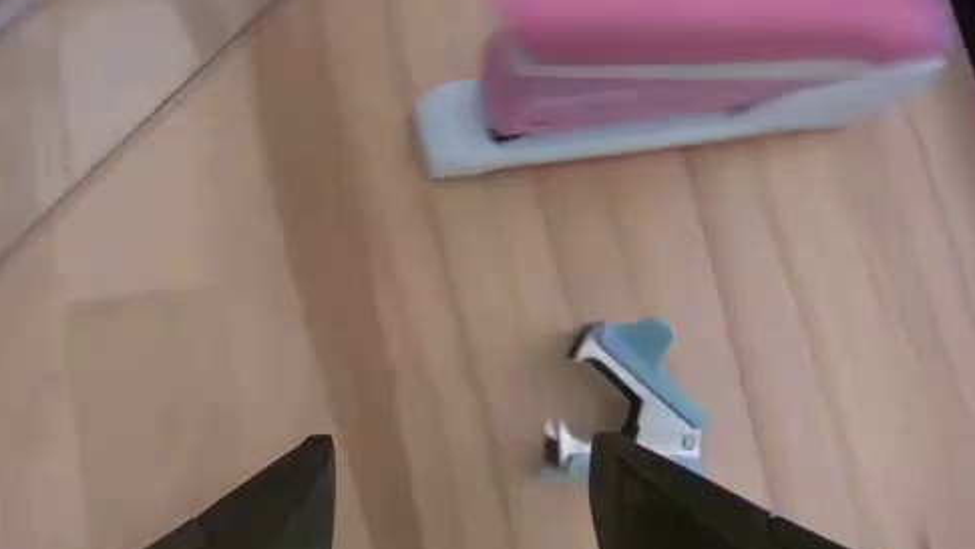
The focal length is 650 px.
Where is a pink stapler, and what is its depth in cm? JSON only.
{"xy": [634, 67], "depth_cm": 16.1}
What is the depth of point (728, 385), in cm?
21.7
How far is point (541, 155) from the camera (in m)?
0.21
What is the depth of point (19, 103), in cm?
20.0
